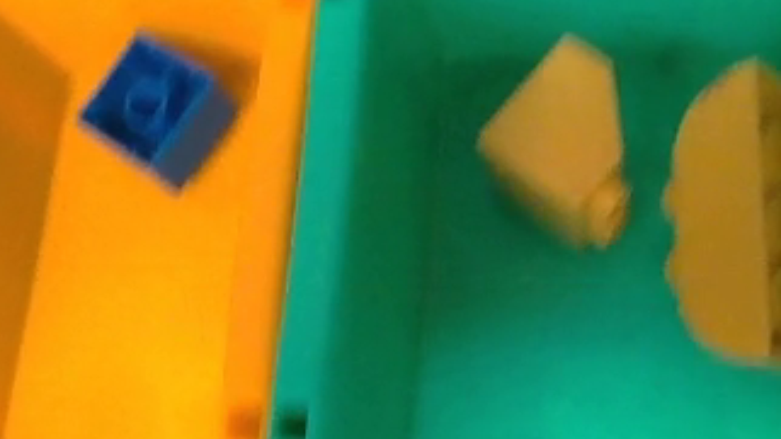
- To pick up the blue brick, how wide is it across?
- 3.6 cm.
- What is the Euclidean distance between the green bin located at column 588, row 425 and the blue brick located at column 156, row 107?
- 14.4 cm.
